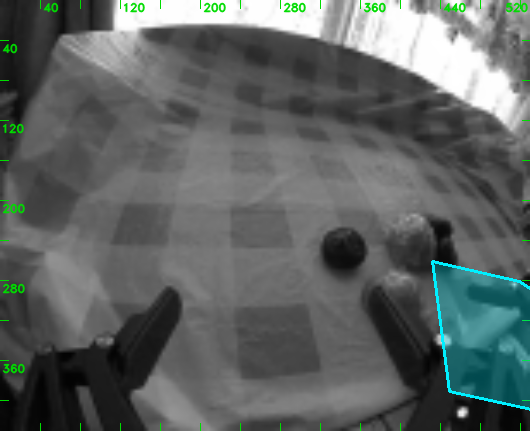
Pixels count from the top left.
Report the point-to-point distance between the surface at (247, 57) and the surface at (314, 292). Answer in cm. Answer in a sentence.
Between the surface at (247, 57) and the surface at (314, 292), the distance is 49.4 cm.

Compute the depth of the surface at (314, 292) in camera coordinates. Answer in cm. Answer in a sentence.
The surface at (314, 292) appears at a camera distance of 19.2 cm.

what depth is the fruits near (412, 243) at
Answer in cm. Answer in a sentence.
The fruits near (412, 243) lie at roughly 21.2 cm from the camera.

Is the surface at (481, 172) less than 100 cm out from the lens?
yes

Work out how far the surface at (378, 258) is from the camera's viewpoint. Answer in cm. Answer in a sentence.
The camera's distance to the surface at (378, 258) comes out to 22.8 cm.

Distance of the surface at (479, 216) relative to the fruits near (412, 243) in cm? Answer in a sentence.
The fruits near (412, 243) and the surface at (479, 216) sit about 28.1 cm from each other.

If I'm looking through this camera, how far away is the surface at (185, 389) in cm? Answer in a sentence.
Measured from the camera, the surface at (185, 389) is 12.3 cm away.

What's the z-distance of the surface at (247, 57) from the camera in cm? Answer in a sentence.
From the lens, the surface at (247, 57) is about 45.9 cm away.

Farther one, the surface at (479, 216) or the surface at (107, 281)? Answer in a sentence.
When the surface at (479, 216) and the surface at (107, 281) are compared by camera distance, the farther is the surface at (479, 216).

